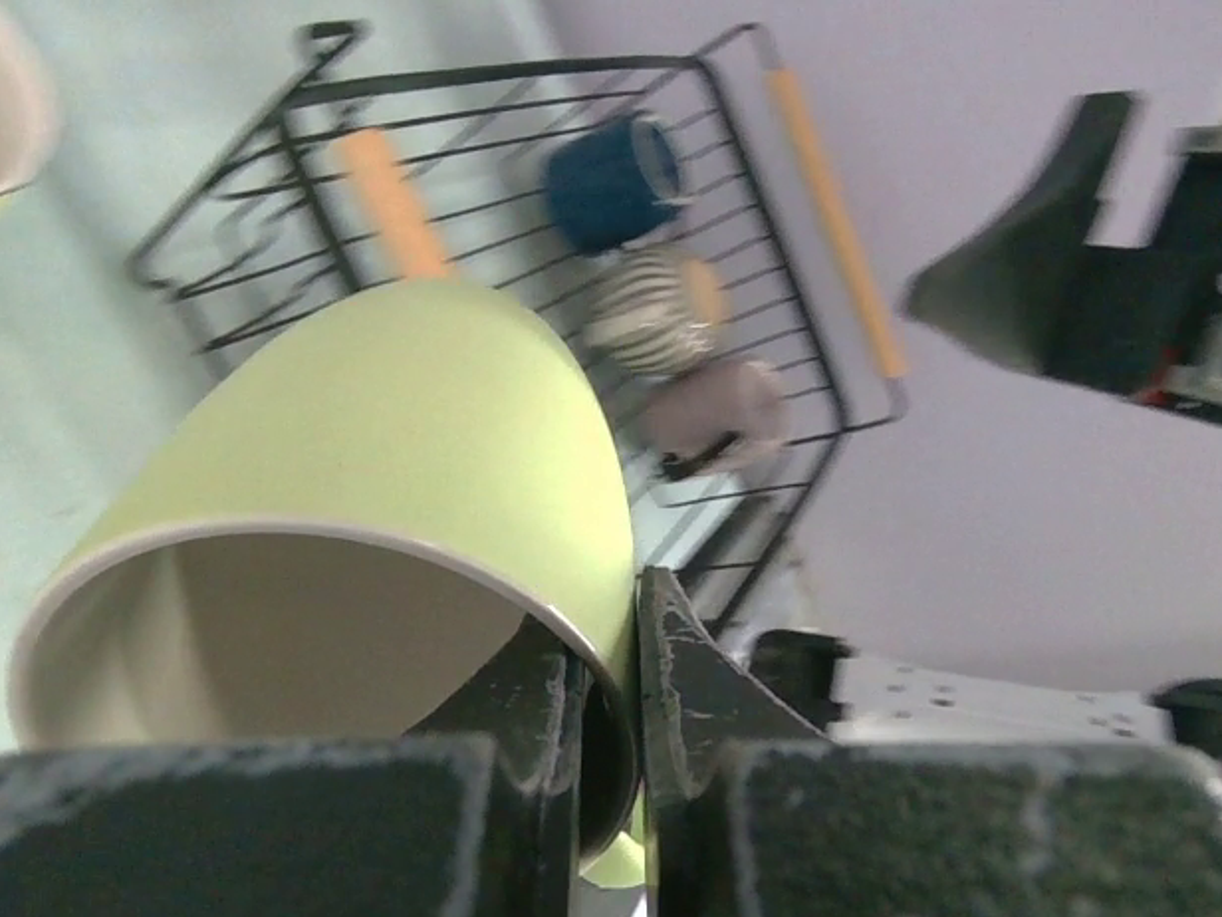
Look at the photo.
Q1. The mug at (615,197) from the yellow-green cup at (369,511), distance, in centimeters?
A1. 57 centimeters.

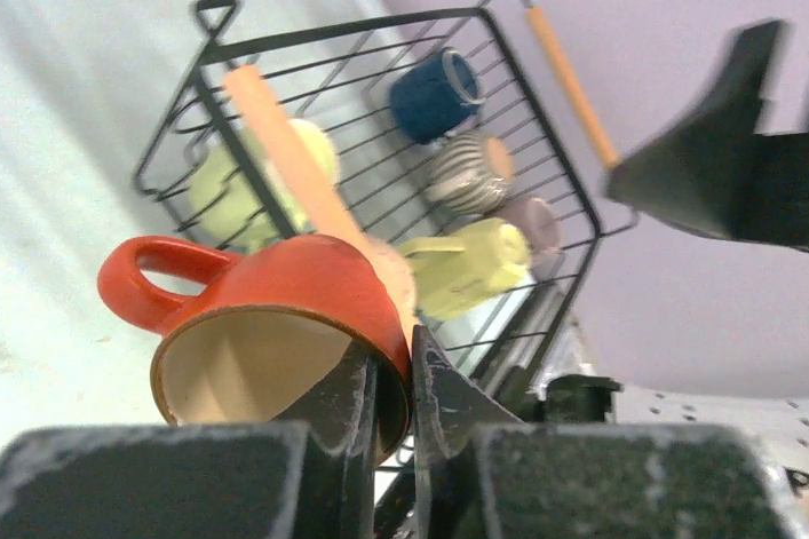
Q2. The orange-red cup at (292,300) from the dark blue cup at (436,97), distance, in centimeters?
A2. 50 centimeters.

